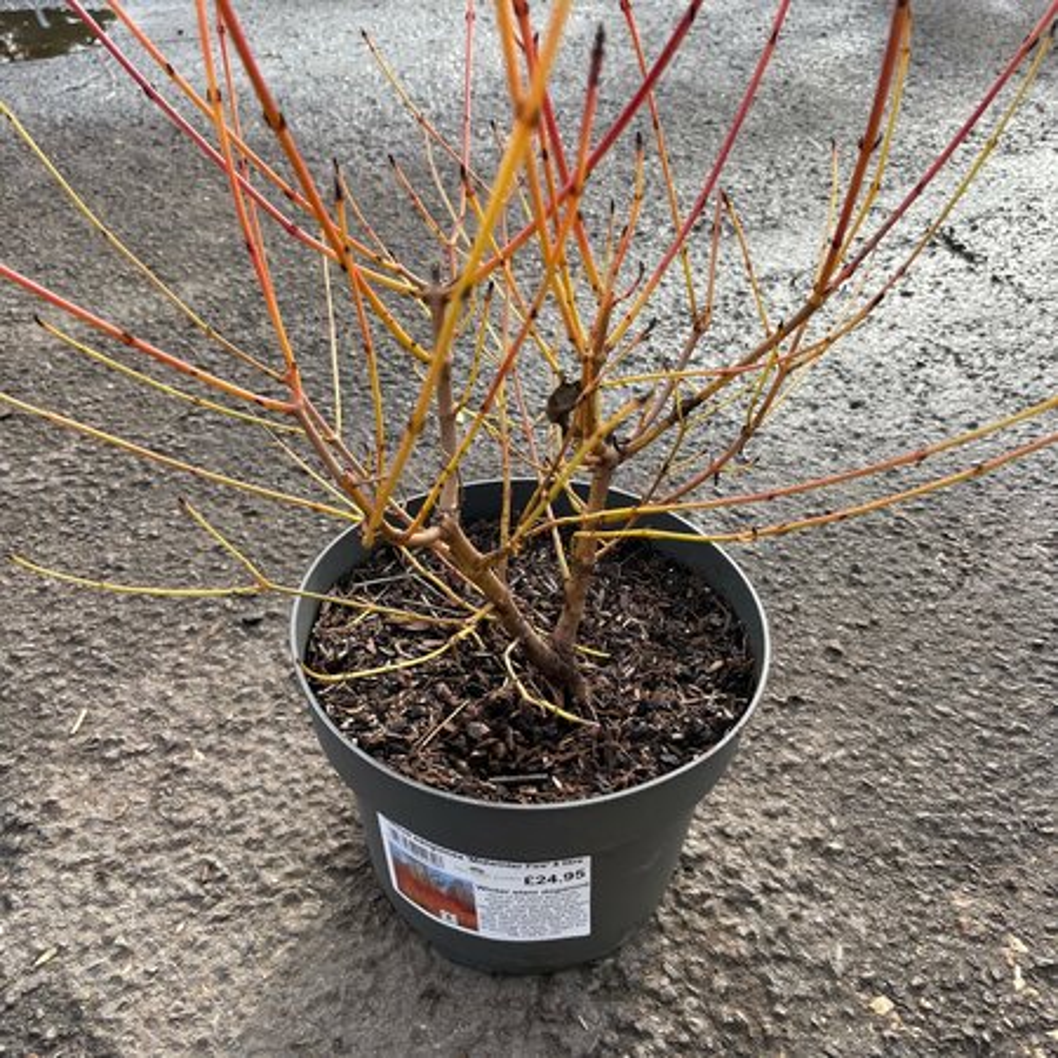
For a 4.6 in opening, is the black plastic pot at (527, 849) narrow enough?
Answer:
no
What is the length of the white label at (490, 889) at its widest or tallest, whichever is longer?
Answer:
about 4.1 in
